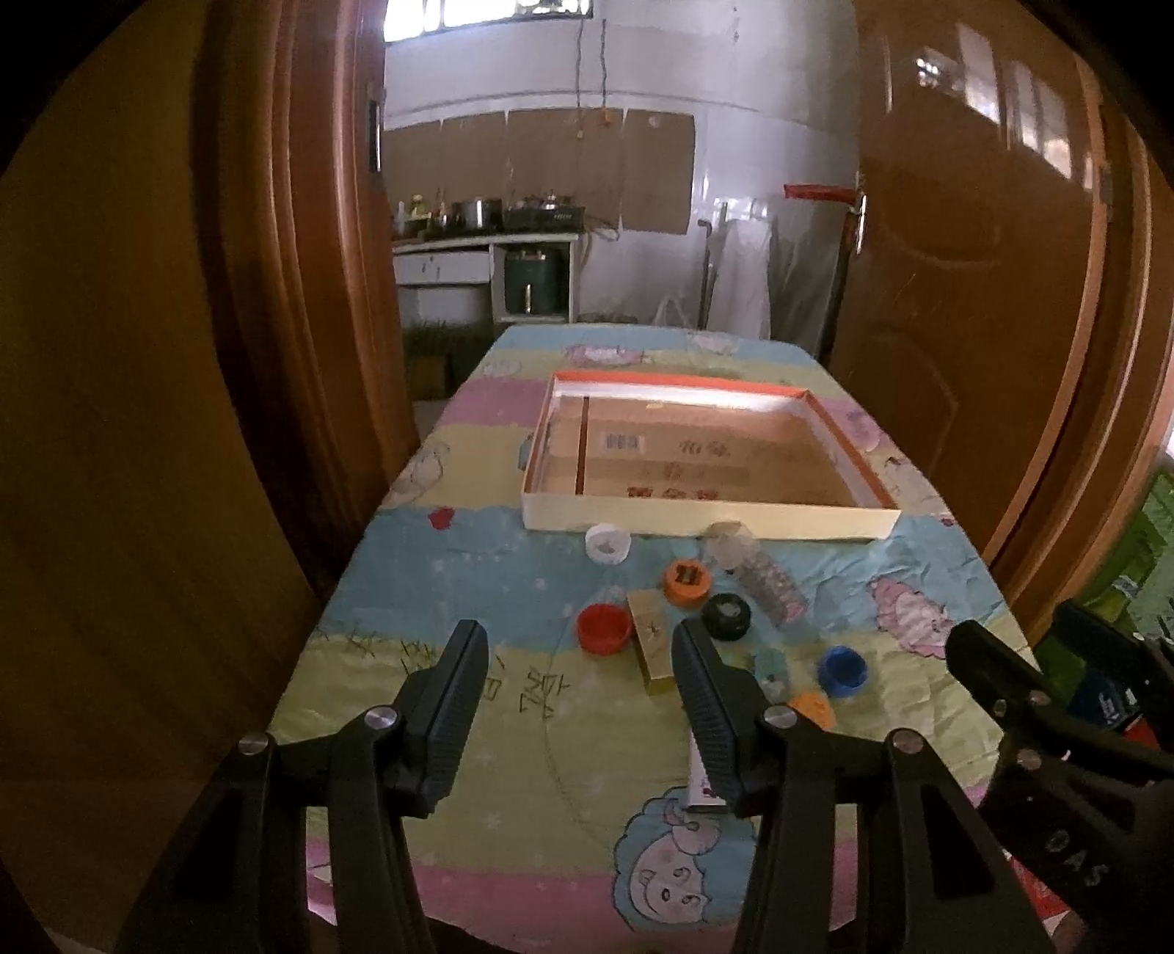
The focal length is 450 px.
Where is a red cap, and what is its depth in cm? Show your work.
Pixel: (605, 627)
Opposite edges: (576, 629), (632, 629)
Apparent size = 632 - 576 = 56 px
Actual size ≈ 3.2 cm
Distance from the camera = focal length × actual size / apparent size = 450 × 3.2 / 56 = 25.7 cm
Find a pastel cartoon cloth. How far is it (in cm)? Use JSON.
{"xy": [564, 842], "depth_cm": 16.1}
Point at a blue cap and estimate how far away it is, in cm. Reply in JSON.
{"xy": [841, 667], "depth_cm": 22.0}
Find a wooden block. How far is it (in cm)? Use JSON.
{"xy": [654, 637], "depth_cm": 23.6}
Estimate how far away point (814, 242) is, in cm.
128.7
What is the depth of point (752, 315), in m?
1.414
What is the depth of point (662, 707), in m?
0.218
